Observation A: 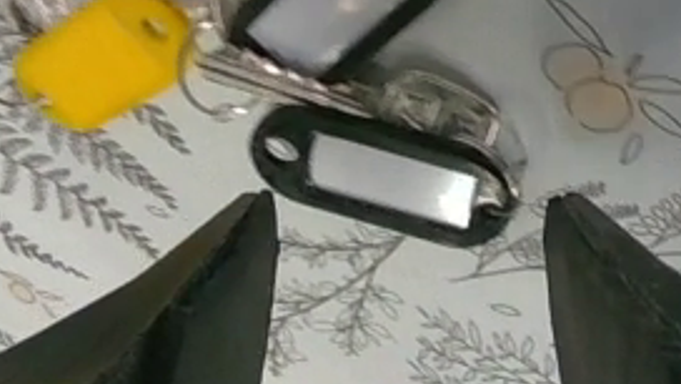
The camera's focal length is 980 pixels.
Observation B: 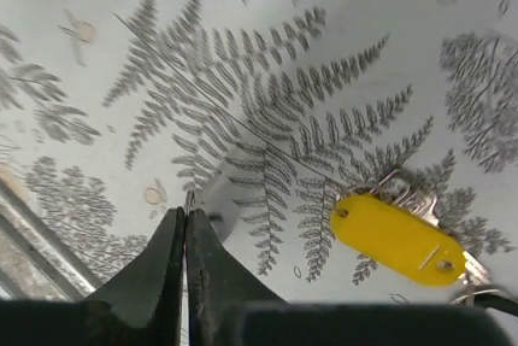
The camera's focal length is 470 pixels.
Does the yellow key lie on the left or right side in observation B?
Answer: right
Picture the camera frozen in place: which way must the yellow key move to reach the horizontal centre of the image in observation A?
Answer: right
